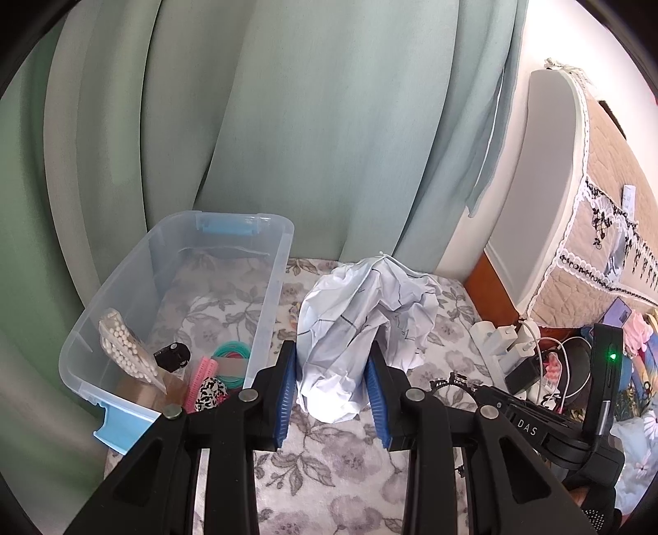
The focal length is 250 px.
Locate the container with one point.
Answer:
(267,288)

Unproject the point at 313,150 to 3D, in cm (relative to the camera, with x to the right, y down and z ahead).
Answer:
(-2.4, -20.4, 35.4)

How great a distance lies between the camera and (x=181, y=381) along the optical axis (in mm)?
220

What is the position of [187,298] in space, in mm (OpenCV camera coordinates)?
(-259, 30, 413)

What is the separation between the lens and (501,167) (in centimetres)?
39.0

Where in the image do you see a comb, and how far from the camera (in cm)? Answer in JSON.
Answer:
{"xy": [202, 370], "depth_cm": 27.6}

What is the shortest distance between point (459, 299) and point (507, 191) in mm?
270

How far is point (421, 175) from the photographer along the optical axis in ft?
1.244

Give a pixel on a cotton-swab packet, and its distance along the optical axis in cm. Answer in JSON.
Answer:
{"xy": [123, 345], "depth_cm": 15.9}

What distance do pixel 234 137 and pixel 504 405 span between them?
1.498 ft

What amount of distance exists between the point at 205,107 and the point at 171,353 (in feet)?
1.175

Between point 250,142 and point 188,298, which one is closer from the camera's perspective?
point 250,142

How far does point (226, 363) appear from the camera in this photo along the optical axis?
30.4 centimetres

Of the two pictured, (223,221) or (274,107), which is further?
(223,221)

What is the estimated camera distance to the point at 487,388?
19.9 centimetres

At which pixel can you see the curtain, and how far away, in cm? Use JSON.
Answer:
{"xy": [309, 123], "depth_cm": 31.7}

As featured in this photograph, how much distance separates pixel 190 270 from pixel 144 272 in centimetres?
12.1

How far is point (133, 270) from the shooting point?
0.807ft

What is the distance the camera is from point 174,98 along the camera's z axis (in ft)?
0.791

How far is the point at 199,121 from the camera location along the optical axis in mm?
291

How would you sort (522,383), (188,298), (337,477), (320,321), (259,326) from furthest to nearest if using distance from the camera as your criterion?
1. (188,298)
2. (522,383)
3. (337,477)
4. (259,326)
5. (320,321)
